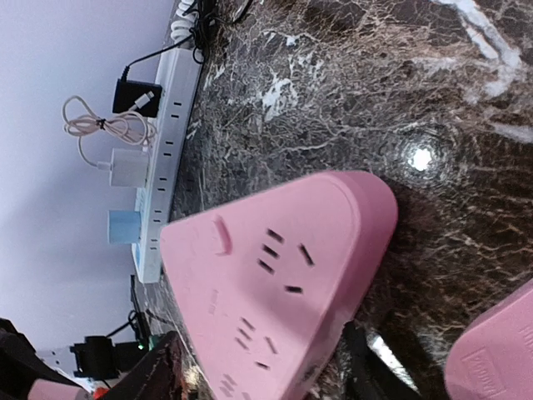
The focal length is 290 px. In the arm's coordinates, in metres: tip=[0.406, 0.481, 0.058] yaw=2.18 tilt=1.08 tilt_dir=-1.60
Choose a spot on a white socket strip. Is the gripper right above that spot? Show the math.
White socket strip: pixel (178, 72)
Spot straight below the gripper: (273, 341)
Gap right in the image ≈ -0.156 m
Gap up in the image ≈ 0.191 m
Image right, in the arm's axes = (cos(yaw), sin(yaw)) = (cos(2.18), sin(2.18)) = (-0.572, 0.820)
Image up, in the arm's axes = (-sin(yaw), cos(yaw)) = (-0.820, -0.572)
Move = gap right × image right + gap up × image up = -0.156 × (-0.572, 0.820) + 0.191 × (-0.820, -0.572) = (-0.067, -0.237) m
Target = tip + move = (0.406, 0.481) + (-0.067, -0.237) = (0.339, 0.244) m
Distance to move = √((-0.067)² + (-0.237)²) = 0.246 m
Lined up (within 0.02 m)? 0.246 ≥ 0.02, so no
